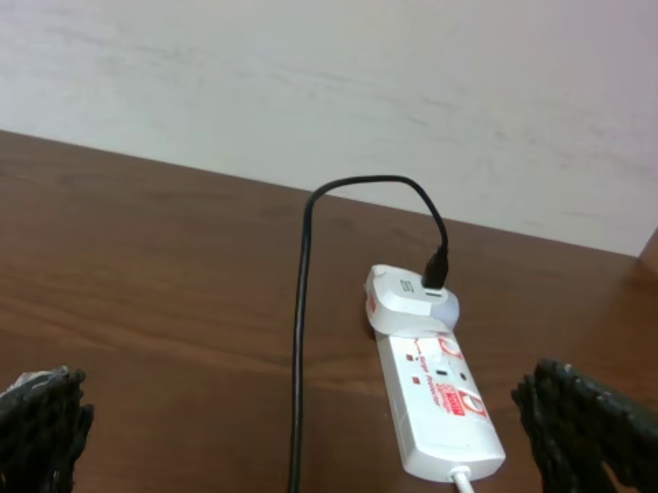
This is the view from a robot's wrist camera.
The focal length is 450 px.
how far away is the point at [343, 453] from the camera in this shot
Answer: 28.2 cm
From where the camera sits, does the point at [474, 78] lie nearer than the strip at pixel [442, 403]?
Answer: no
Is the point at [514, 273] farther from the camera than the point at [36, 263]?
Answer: yes
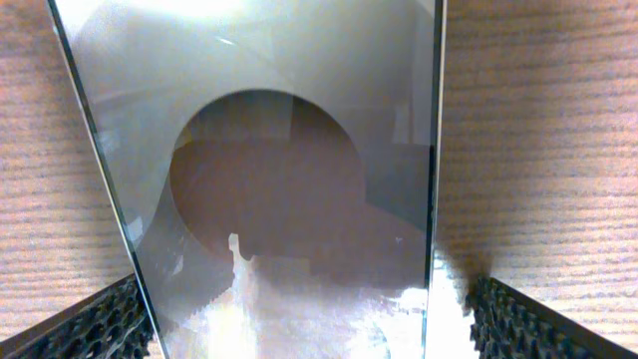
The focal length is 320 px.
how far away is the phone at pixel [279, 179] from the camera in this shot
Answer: 8.2 cm
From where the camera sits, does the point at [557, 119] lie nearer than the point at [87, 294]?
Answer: yes
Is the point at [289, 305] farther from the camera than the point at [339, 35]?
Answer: yes
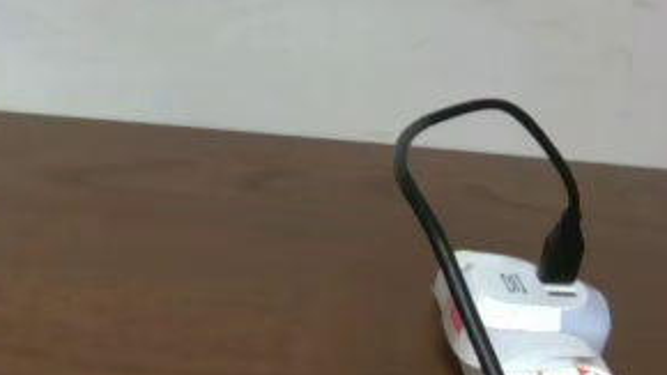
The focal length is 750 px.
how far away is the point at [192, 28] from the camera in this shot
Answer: 58.7 cm
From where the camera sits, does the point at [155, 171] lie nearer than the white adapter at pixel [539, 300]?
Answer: no
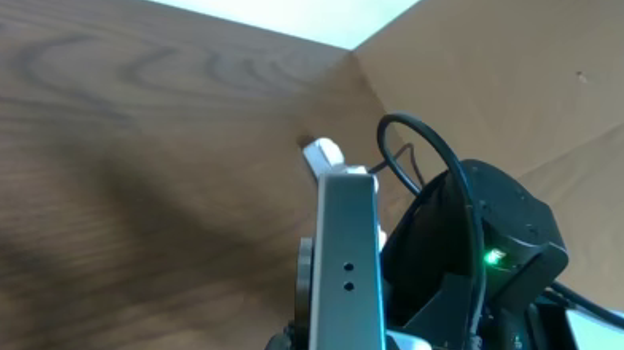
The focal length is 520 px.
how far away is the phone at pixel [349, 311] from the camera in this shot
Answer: 7.7 cm
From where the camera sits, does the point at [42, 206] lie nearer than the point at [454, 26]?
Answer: yes
